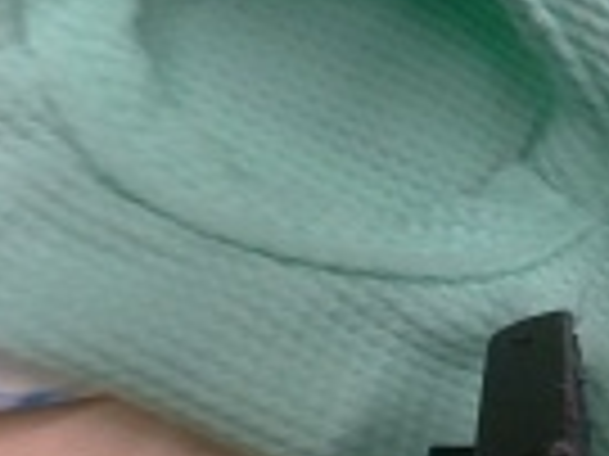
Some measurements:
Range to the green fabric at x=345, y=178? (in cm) 11 cm
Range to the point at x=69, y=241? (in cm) 11 cm
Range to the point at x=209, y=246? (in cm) 11 cm
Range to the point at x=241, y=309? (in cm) 11 cm
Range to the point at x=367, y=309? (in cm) 10 cm
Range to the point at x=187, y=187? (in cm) 11 cm
